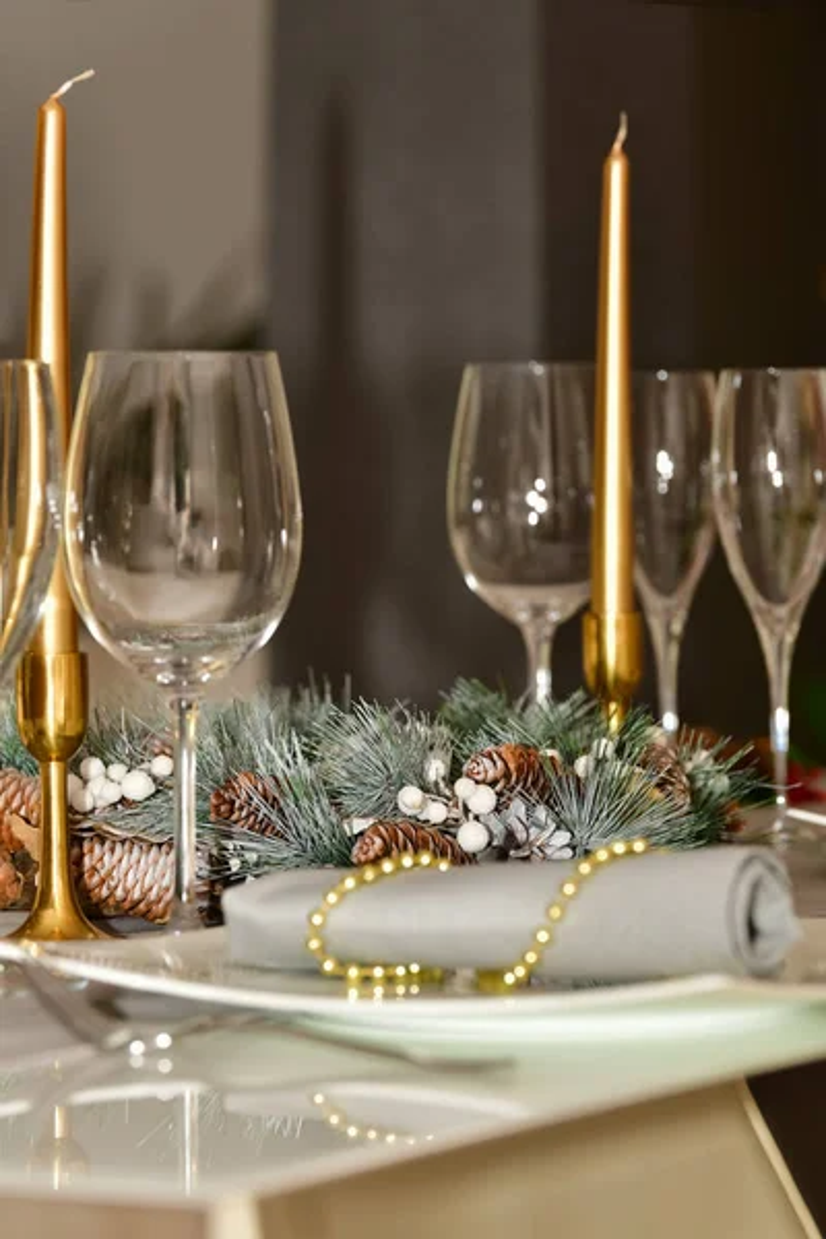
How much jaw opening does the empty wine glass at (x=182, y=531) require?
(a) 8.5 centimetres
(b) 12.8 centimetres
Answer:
(a)
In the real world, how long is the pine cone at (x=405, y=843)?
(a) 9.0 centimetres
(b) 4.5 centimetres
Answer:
(b)
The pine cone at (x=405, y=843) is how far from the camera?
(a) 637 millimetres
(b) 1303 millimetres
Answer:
(b)
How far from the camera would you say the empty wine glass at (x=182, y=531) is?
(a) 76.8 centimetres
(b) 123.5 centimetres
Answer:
(b)
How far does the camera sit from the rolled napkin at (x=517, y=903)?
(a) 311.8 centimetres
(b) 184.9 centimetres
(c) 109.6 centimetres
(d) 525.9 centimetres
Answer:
(c)
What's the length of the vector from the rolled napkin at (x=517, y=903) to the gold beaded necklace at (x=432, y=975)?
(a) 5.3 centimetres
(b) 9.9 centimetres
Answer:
(a)
